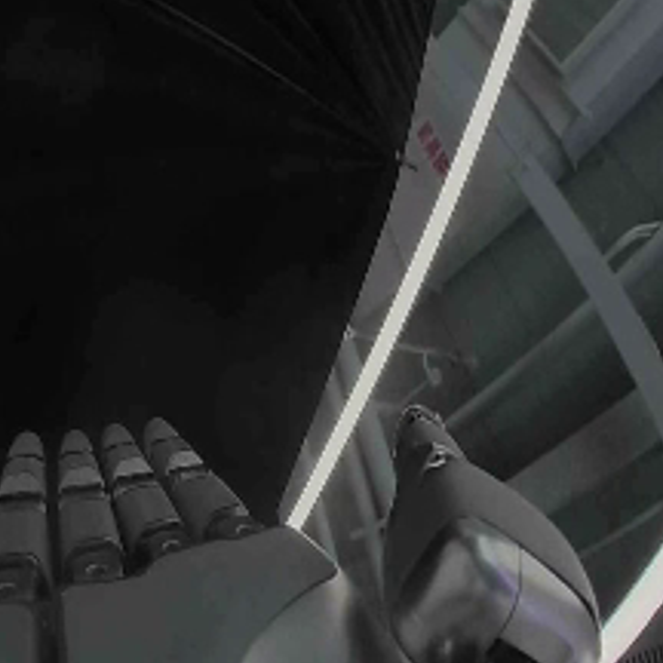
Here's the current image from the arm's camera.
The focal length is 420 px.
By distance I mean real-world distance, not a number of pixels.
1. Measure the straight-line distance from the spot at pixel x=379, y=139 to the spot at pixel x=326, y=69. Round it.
It's about 27 centimetres.
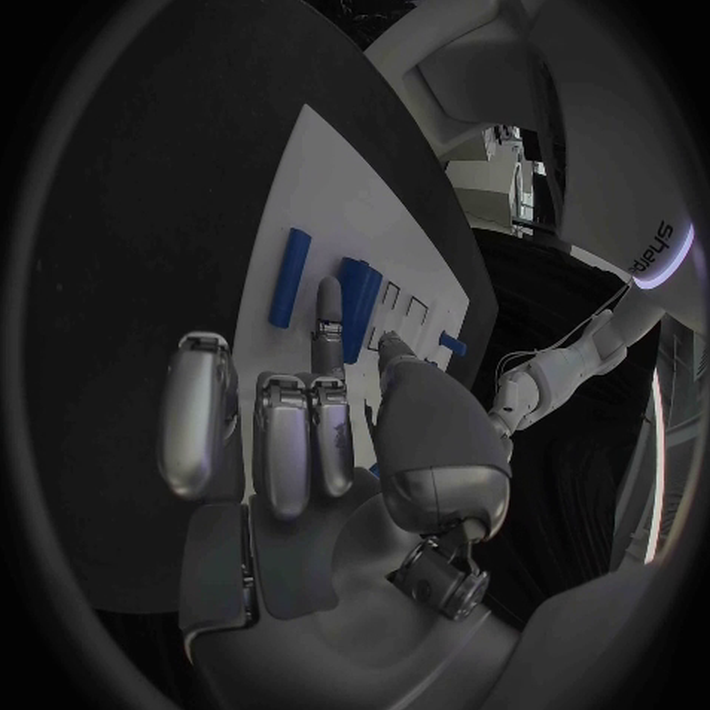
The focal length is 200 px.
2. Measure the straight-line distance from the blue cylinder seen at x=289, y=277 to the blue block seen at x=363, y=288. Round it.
It's about 5 centimetres.
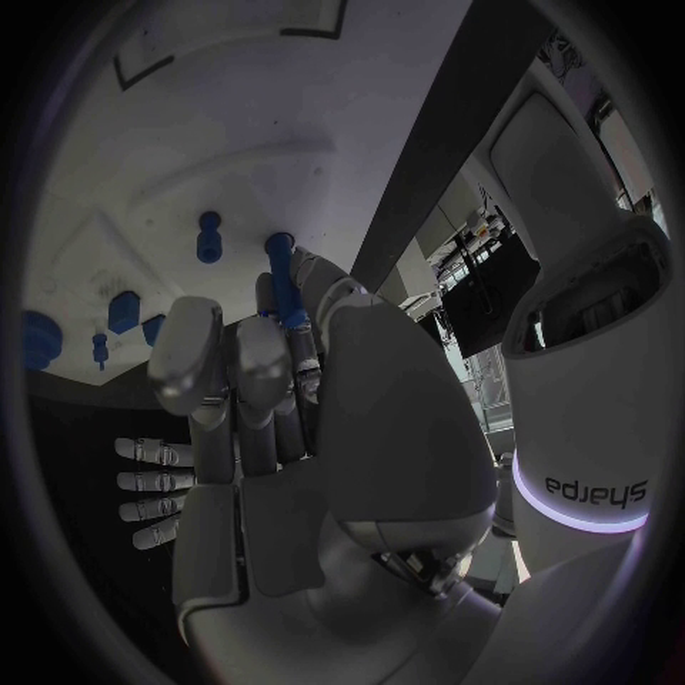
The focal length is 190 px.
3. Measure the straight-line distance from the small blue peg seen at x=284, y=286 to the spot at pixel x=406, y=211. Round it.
It's about 13 centimetres.
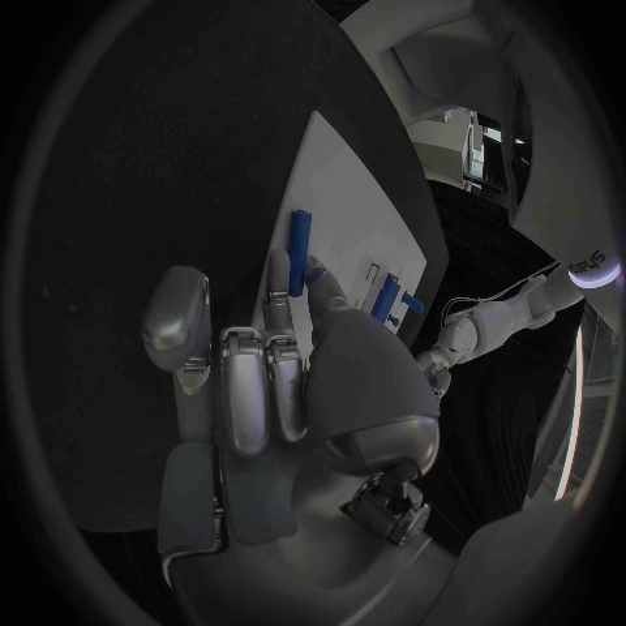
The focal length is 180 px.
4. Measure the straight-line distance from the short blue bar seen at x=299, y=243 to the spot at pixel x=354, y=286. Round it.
It's about 10 centimetres.
